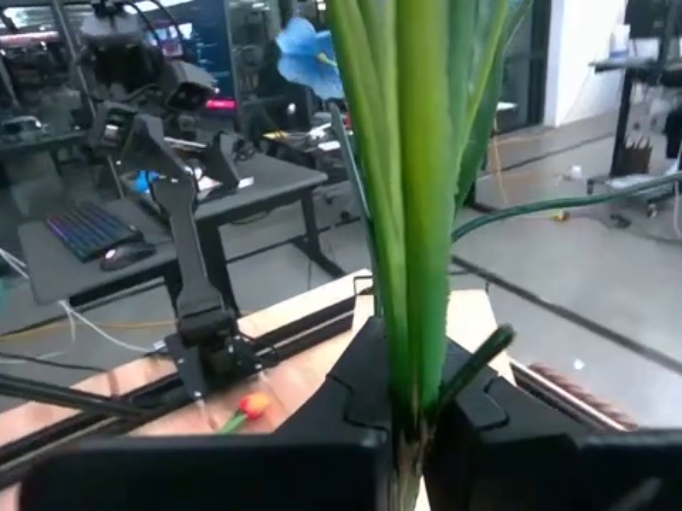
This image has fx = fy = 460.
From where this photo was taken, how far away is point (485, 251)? 2.78 metres
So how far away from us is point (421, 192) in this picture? 0.07 metres
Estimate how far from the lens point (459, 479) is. 0.06 metres
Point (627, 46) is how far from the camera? 2.86 metres
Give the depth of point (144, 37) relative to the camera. 0.52 metres
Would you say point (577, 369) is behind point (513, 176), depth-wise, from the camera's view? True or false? false
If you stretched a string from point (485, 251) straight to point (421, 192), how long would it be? 2.85 metres
